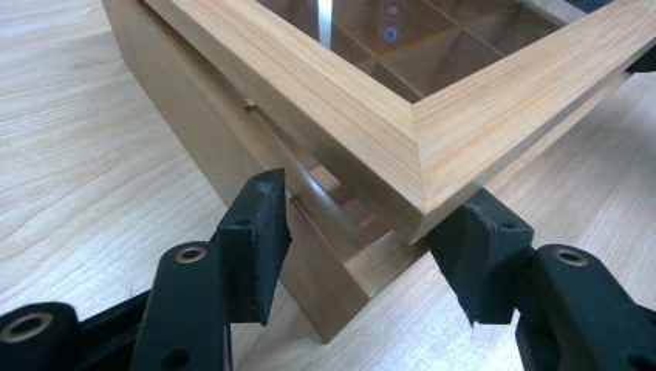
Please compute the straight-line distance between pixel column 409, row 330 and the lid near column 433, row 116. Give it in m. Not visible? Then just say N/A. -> 0.120
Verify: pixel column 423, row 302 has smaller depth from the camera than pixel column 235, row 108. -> No.
